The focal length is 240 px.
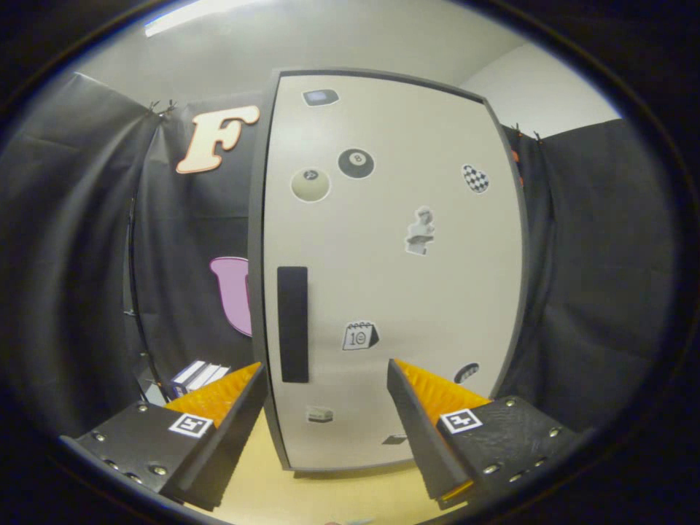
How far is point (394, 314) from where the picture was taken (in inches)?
10.85

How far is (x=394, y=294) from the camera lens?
274 mm

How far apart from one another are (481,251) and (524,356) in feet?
3.091

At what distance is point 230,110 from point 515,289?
40.71 inches

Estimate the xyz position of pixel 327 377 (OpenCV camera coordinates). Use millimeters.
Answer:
(-26, 166, 269)

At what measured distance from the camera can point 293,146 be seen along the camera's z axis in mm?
258

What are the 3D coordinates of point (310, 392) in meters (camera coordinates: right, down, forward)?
(-0.048, 0.196, 0.268)

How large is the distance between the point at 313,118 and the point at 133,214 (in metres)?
0.751

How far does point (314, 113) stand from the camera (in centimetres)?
26.0

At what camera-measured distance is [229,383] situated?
10.2cm

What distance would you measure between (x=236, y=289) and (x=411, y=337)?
0.565 m

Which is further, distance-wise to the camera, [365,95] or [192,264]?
[192,264]

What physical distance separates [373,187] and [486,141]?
0.759 ft

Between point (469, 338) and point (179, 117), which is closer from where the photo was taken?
point (469, 338)

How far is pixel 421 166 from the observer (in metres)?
0.275

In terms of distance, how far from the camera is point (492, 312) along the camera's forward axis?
0.967 feet

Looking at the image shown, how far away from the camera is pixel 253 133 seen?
25.98 inches

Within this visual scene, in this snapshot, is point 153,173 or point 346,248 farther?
point 153,173

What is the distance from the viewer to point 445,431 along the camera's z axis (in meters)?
0.062

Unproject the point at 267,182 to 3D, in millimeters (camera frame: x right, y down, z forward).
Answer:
(-95, -109, 255)

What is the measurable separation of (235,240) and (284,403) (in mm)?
565
